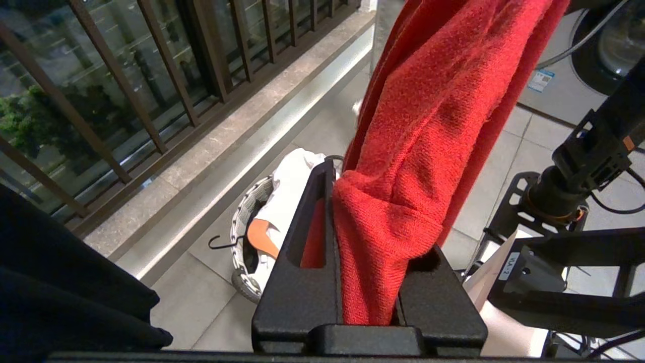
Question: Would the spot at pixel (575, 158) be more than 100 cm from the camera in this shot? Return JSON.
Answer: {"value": false}

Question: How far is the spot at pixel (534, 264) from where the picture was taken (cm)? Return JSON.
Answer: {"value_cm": 35.0}

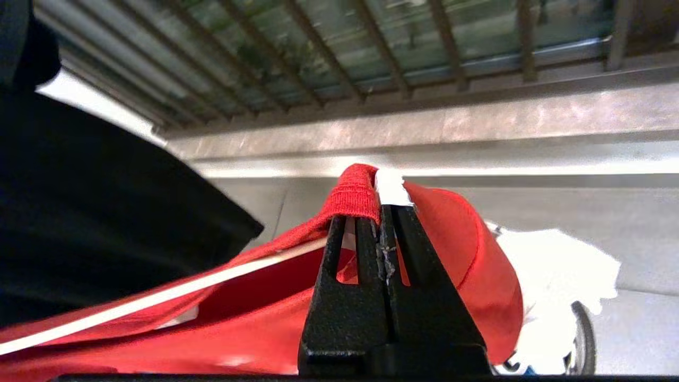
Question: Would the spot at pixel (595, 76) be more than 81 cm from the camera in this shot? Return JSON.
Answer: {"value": false}

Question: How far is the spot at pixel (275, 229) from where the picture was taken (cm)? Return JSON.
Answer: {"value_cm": 129.1}

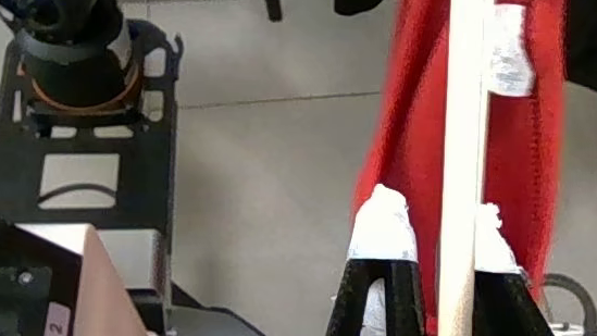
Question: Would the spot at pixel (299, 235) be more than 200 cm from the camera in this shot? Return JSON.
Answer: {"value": false}

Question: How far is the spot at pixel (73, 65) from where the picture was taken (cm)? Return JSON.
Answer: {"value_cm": 60.3}

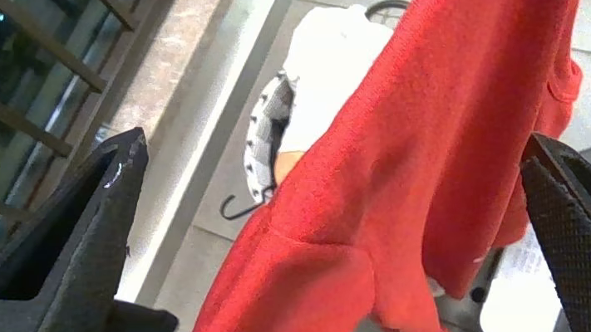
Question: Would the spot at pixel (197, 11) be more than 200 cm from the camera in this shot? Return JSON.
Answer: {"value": false}

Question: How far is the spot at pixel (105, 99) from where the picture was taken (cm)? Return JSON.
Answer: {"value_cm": 92.3}

